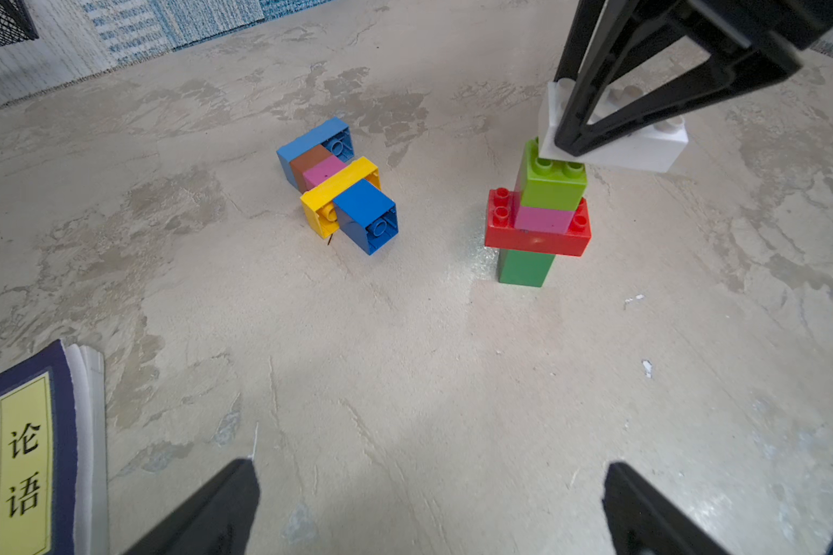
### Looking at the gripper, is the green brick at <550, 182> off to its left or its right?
right

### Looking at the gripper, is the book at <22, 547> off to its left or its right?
left

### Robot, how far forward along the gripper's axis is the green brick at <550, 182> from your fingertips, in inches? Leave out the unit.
4.8

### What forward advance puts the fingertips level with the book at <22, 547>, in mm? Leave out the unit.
35

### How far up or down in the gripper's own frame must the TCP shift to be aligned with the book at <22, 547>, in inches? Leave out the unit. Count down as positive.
3.8

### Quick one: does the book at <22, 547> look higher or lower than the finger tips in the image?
lower

